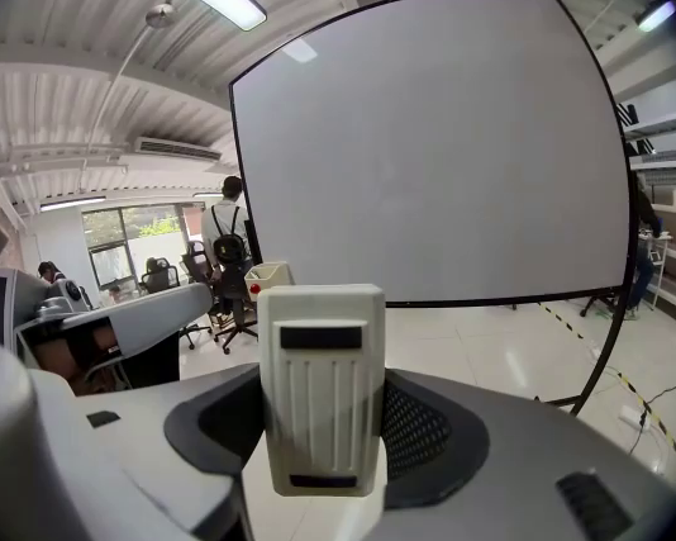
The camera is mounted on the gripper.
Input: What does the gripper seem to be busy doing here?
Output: It seems to be holding up a pale, ridged object in front of a large blank board.
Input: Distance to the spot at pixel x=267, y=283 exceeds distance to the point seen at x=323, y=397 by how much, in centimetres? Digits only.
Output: 48.8
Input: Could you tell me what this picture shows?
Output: A gripper holds a pale, ridged object in front of a big blank board in a bright workspace, with office chairs and a few people in the background.
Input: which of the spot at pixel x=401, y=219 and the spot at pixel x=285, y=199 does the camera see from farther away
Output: spot at pixel x=285, y=199
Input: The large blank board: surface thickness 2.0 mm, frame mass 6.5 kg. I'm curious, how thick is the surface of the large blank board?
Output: The board's surface is 2.0 mm thick.
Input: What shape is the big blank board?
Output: It is rectangular, though the wide lens makes its edges look a bit curved.
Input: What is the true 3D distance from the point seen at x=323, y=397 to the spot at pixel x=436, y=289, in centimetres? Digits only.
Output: 46.8
